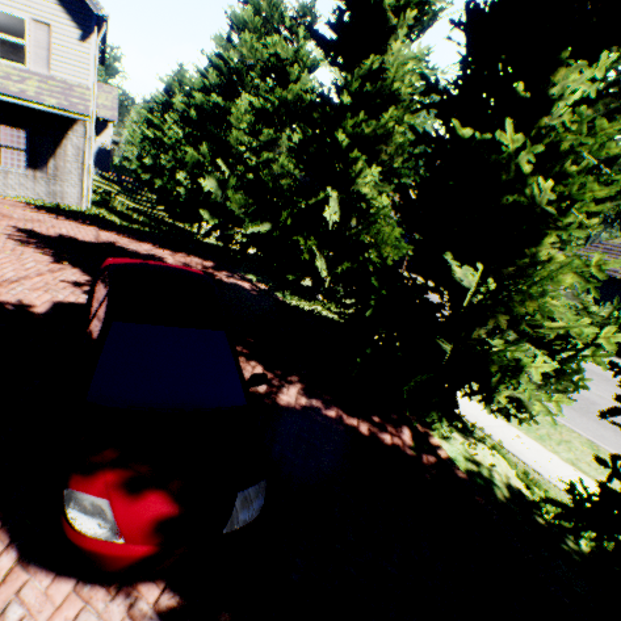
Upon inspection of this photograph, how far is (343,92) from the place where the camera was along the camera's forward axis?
1063 centimetres

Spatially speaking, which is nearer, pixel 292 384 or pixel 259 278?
pixel 292 384

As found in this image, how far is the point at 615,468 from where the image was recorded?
4.52m

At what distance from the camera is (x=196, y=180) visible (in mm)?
21190

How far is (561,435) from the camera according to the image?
10.2 m

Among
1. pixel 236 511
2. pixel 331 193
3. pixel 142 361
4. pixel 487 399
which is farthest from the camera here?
pixel 331 193

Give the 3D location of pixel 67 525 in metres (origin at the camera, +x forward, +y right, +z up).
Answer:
(3.05, -1.95, -1.73)

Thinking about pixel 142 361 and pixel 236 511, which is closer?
pixel 236 511

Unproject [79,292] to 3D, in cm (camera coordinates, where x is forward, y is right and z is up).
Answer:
(765, -437, 33)

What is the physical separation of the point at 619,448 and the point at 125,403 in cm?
1181

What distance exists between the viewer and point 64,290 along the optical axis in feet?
24.7

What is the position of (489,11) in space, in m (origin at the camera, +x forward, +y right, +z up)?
(6.86, 2.55, 4.30)

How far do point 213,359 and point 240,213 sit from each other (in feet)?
42.8

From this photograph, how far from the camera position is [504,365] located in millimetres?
6744

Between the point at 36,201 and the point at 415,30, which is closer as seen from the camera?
the point at 415,30

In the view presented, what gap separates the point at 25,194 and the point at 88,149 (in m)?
3.06

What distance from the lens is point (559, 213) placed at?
6379 mm

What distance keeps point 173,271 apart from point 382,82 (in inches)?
287

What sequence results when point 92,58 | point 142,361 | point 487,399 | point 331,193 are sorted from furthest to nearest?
point 92,58
point 331,193
point 487,399
point 142,361

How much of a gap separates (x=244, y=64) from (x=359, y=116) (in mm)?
11866

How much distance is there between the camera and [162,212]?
36.9 metres

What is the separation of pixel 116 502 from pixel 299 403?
148 inches

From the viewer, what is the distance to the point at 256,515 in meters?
3.67
